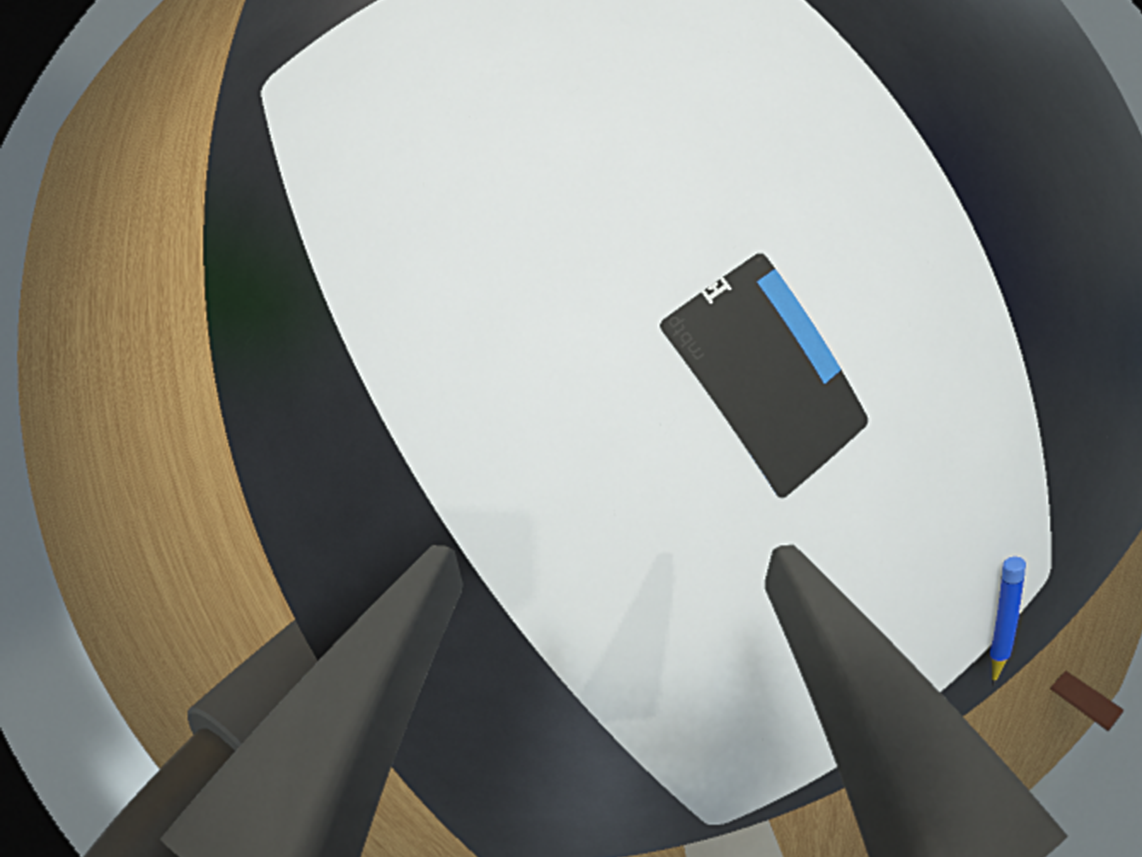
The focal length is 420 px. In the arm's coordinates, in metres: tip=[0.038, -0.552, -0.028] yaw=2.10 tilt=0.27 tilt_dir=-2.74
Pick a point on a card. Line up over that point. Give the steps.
Card: at (767, 372)
Going straight down, the gripper lands at: (607, 504)
Offset right in the image ≈ 0.062 m
Offset up in the image ≈ 0.051 m
Image right, in the arm's axes = (cos(yaw), sin(yaw)) = (cos(2.10), sin(2.10)) = (-0.505, 0.863)
Image up, in the arm's axes = (-sin(yaw), cos(yaw)) = (-0.863, -0.505)
Move = offset right × image right + offset up × image up = 0.062 × (-0.505, 0.863) + 0.051 × (-0.863, -0.505) = (-0.075, 0.028) m
Target = tip + move = (0.038, -0.552) + (-0.075, 0.028) = (-0.037, -0.524) m
Length of the move = √((-0.075)² + 0.028²) = 0.080 m
Lined up before the move (within 0.02 m)? 0.080 ≥ 0.02, so no
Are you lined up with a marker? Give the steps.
Marker: at (1008, 612)
Going straight down, the gripper lands at: (607, 504)
Offset right in the image ≈ 0.247 m
Offset up in the image ≈ -0.084 m
Image right, in the arm's axes = (cos(yaw), sin(yaw)) = (cos(2.10), sin(2.10)) = (-0.505, 0.863)
Image up, in the arm's axes = (-sin(yaw), cos(yaw)) = (-0.863, -0.505)
Move = offset right × image right + offset up × image up = 0.247 × (-0.505, 0.863) + (-0.084) × (-0.863, -0.505) = (-0.052, 0.256) m
Target = tip + move = (0.038, -0.552) + (-0.052, 0.256) = (-0.014, -0.296) m
Length of the move = √((-0.052)² + 0.256²) = 0.261 m
Lined up (within 0.02 m)? 0.261 ≥ 0.02, so no
